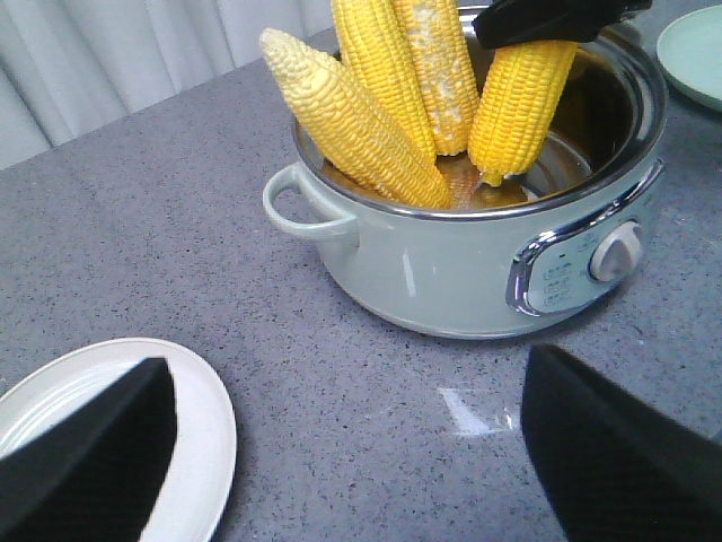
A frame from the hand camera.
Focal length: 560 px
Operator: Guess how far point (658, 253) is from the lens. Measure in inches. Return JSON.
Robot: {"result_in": 16.7}
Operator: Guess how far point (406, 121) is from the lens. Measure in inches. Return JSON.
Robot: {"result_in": 16.1}
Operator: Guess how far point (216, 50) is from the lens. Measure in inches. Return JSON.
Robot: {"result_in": 27.7}
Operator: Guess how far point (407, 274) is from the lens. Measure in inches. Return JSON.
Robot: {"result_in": 13.3}
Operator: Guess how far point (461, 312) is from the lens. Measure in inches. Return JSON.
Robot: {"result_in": 13.6}
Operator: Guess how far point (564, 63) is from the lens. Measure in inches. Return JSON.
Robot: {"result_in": 13.5}
